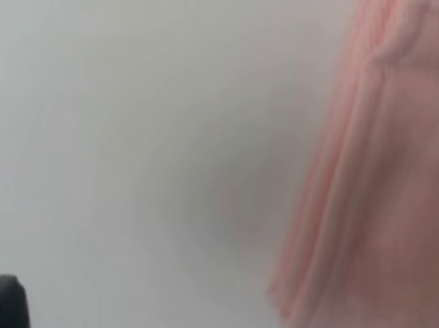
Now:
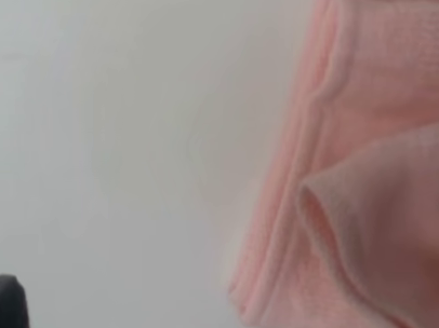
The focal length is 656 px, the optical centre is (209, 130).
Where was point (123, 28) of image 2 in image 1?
out of view
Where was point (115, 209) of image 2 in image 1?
[105, 152]
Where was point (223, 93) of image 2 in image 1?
[248, 10]
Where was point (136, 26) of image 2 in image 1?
out of view
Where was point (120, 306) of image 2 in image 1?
[106, 273]
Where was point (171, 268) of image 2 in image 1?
[170, 228]
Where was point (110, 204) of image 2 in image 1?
[100, 145]
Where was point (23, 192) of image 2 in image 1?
out of view
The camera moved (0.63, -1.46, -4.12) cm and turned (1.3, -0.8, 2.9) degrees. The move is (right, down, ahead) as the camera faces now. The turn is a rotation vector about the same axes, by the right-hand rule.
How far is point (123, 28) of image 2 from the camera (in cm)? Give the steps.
Same point in image 1: out of view, so can't triangulate
Depth: about 19.5 cm
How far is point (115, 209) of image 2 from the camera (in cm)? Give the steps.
Same point in image 1: (105, 152)
Lens distortion: small
Corrected for the turn = (105, 152) rotated by (-1.3, 0.8, -2.9) degrees = (116, 172)
Disparity in y = 172 - 209 = -37 px
Pixels from centre = 172 - 130 = 42 px
Depth = (focal length * move down - pixels from centre * move ahead) / disparity = (656 * (-1.46) - 42 * (-4.12)) / (-37) = (-957.76 - (-173.04)) / (-37) = -784.72 / (-37) = 21.2 cm
